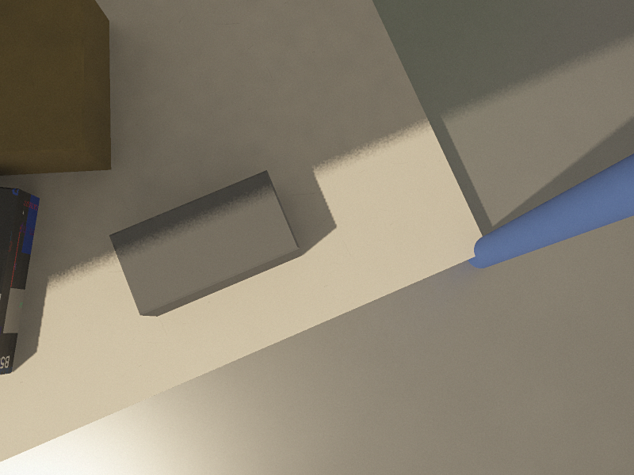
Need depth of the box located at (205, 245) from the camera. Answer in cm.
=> Depth: 26.2 cm.
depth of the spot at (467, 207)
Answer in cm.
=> Somewhere near 29.3 cm.
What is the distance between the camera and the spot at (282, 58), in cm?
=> 30.2 cm or so.
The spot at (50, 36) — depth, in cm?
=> It's 26.7 cm away.
